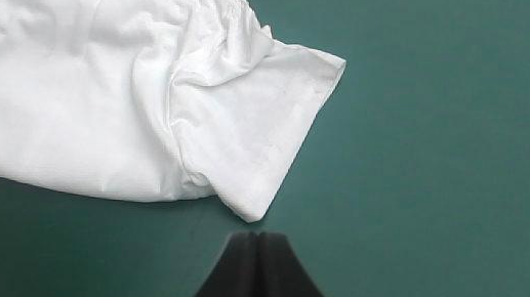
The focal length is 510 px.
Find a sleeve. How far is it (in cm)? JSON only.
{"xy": [244, 111], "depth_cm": 46.7}
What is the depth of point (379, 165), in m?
0.448
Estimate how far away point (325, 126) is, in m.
0.463
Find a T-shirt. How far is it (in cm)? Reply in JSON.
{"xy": [95, 67], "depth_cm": 48.3}
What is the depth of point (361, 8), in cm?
51.8
